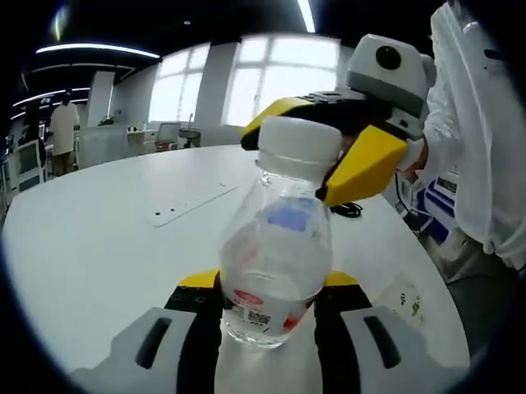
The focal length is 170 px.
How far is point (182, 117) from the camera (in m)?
2.963
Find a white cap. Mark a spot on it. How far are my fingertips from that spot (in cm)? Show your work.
Where the fingertips would meet: pixel (264, 262), depth: about 12.4 cm
White cap: pixel (298, 148), depth: about 5.8 cm
Ahead = object depth - fingertip depth = 5.8 - 12.4 = -6.6 cm
Right of the fingertips: about 1.3 cm
Down from the fingertips: about -6.7 cm
Straight-line distance = sqrt(ahead^2 + right^2 + down^2) = sqrt((-6.6)^2 + 1.3^2 + (-6.7)^2) = 9.5 cm
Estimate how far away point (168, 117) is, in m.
3.072
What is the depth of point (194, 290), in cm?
7.9
